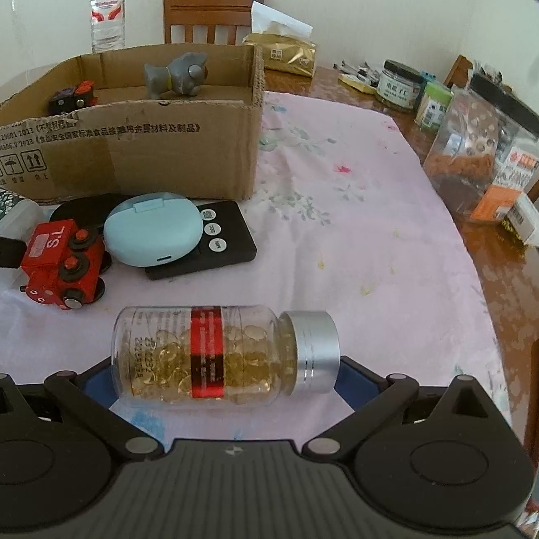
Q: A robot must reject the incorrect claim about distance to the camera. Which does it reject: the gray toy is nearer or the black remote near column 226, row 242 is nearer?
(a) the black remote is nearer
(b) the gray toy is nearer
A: b
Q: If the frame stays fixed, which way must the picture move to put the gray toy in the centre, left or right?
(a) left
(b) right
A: b
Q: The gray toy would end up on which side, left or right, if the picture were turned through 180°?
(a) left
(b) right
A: b
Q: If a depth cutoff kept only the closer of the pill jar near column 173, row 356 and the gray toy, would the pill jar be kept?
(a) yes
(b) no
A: a
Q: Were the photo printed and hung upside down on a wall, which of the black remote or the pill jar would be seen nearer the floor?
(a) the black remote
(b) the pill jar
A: a
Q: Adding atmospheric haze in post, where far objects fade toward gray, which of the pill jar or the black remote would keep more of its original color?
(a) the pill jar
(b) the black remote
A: a
